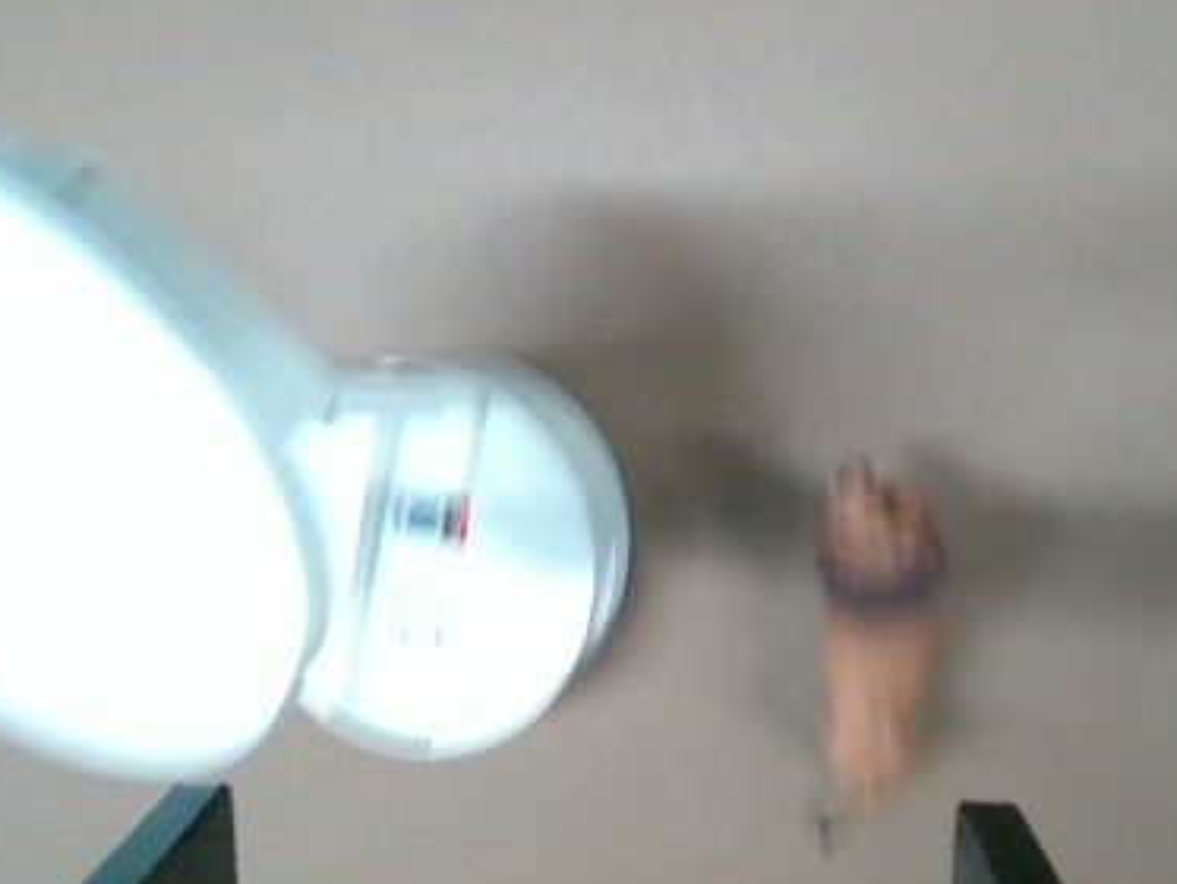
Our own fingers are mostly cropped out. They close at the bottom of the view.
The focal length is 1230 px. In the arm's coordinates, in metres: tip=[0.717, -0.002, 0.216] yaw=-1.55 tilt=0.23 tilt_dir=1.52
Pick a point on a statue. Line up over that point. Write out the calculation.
Statue: at (875, 633)
Where the gripper would land: (803, 560)
Gap right in the image ≈ 0.026 m
Gap up in the image ≈ -0.005 m
Image right, in the arm's axes = (cos(yaw), sin(yaw)) = (cos(-1.55), sin(-1.55)) = (0.021, -1.000)
Image up, in the arm's axes = (-sin(yaw), cos(yaw)) = (1.000, 0.021)
Move = gap right × image right + gap up × image up = 0.026 × (0.021, -1.000) + (-0.005) × (1.000, 0.021) = (-0.004, -0.026) m
Target = tip + move = (0.717, -0.002) + (-0.004, -0.026) = (0.713, -0.028) m
Length of the move = √((-0.004)² + (-0.026)²) = 0.026 m
Lined up before the move (within 0.02 m)? 0.026 ≥ 0.02, so no
